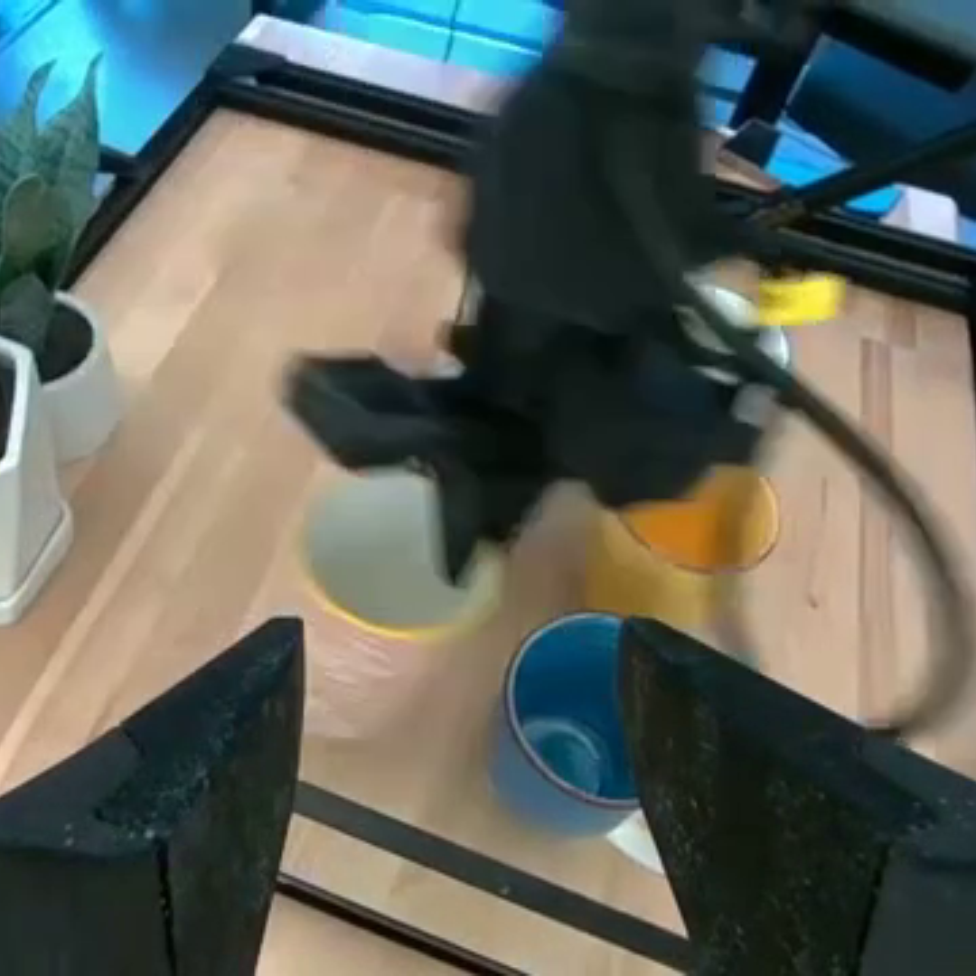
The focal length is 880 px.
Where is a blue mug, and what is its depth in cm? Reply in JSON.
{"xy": [570, 730], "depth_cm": 47.3}
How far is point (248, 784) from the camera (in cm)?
7.9
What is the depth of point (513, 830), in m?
0.45
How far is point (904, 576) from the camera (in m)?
0.61
